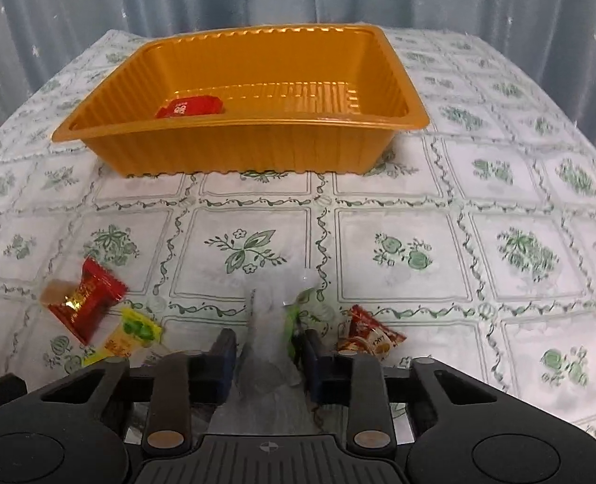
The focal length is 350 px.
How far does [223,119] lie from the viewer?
0.672 feet

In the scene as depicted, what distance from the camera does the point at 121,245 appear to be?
0.756ft

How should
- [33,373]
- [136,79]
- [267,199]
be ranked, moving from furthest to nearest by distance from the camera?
[136,79] > [267,199] > [33,373]

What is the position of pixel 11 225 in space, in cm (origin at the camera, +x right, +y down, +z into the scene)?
(-26.7, -1.9, 25.1)

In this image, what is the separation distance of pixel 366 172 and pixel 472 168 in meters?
0.098

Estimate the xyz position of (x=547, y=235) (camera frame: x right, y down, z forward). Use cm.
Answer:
(19.2, -0.6, 22.2)

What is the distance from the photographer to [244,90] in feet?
1.194

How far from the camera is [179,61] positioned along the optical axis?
0.354 metres

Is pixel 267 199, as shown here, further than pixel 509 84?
No

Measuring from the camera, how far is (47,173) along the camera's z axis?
0.964 ft

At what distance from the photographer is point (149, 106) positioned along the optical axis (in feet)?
1.102

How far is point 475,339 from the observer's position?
178 mm

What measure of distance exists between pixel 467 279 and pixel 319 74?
0.893 feet

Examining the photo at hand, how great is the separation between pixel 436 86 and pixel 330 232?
272 millimetres

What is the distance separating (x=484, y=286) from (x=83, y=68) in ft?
2.169

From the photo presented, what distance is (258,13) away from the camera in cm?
56.6

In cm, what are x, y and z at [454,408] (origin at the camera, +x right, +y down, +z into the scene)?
(3.4, 3.5, 6.3)

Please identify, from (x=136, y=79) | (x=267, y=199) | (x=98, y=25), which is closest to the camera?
(x=267, y=199)

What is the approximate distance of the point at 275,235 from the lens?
0.758 ft

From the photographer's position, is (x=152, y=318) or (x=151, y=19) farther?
(x=151, y=19)

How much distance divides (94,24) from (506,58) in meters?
0.820

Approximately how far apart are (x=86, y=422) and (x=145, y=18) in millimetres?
785
